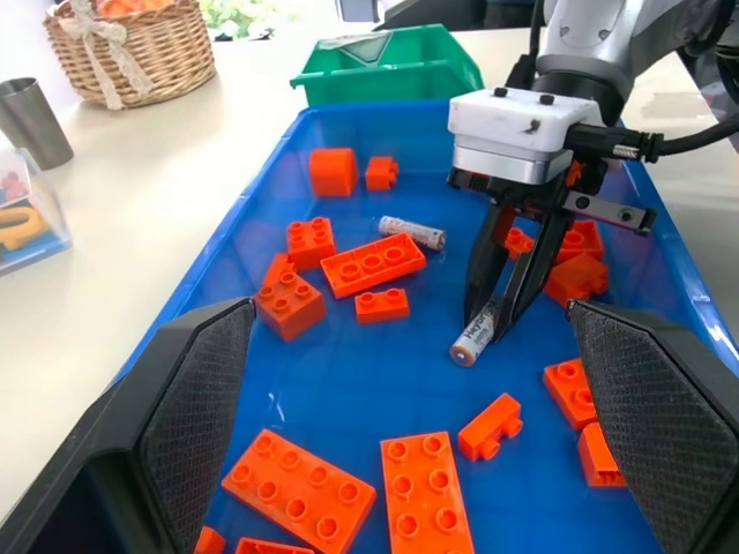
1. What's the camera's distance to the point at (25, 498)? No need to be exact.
5 centimetres
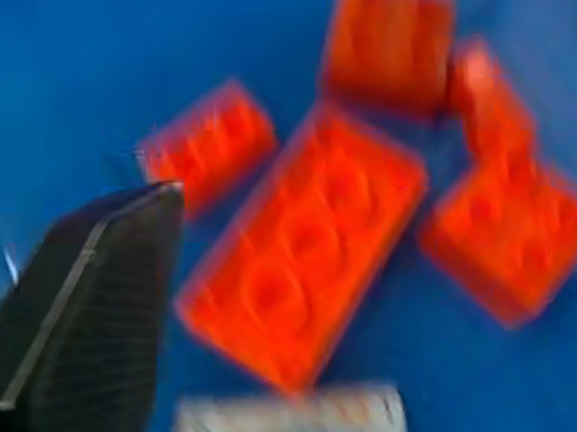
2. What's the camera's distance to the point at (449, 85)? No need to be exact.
19 centimetres
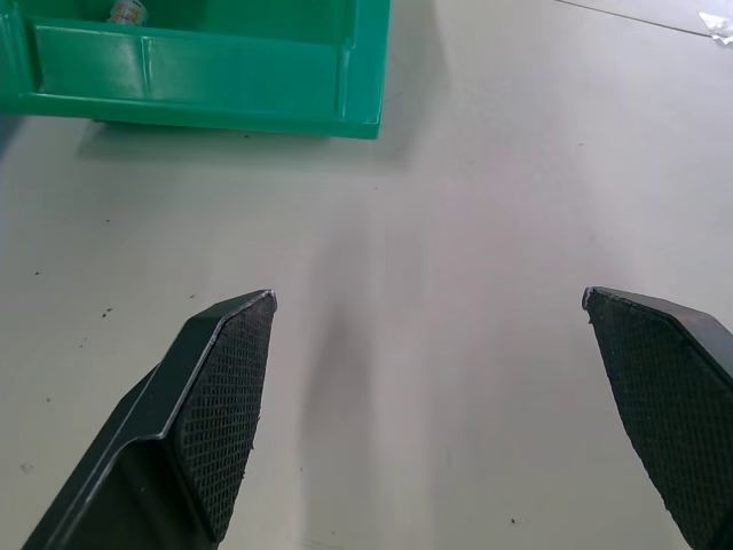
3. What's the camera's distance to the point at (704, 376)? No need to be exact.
6 centimetres
